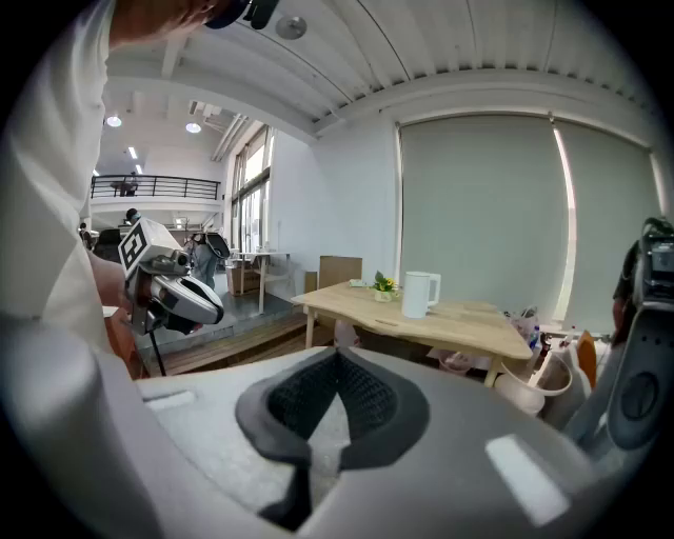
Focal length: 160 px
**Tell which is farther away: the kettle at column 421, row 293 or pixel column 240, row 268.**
pixel column 240, row 268

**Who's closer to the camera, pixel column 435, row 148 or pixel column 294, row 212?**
pixel column 435, row 148

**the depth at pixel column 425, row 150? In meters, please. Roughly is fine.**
1.3 metres

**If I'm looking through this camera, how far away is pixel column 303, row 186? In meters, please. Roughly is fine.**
2.2 metres

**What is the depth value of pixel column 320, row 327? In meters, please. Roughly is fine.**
2.1 metres

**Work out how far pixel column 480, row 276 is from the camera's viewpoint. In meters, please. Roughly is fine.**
1.1 metres

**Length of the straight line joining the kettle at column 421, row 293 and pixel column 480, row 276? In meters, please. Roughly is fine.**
0.9 metres

